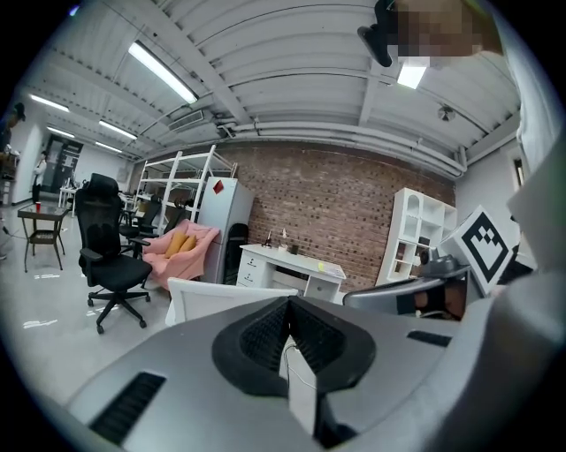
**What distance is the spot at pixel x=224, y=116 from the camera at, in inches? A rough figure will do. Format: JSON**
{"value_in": 80}

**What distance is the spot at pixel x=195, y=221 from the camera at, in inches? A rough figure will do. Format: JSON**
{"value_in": 68}

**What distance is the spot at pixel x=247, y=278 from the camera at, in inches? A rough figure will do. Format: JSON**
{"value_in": 59}

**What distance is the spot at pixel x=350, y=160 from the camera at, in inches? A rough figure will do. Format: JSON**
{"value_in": 71}

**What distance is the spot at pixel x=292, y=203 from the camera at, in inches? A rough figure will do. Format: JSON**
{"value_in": 79}

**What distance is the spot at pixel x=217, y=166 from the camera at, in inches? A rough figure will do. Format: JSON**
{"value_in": 84}

